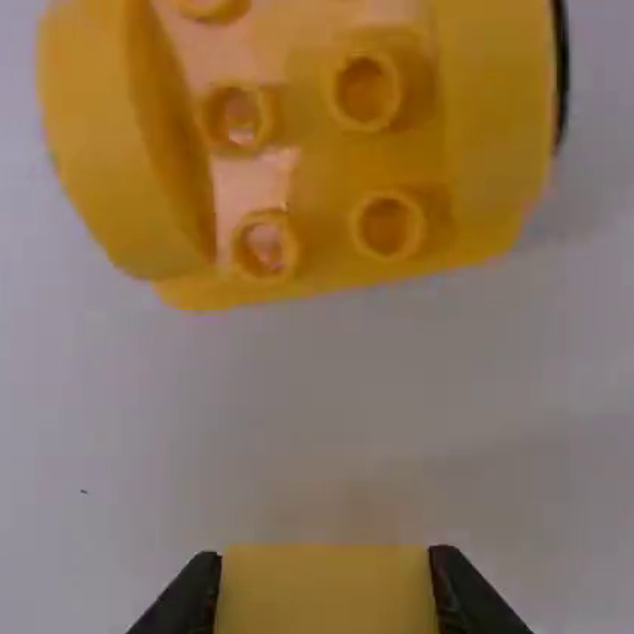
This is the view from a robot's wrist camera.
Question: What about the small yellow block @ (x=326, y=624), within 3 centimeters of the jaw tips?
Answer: yes

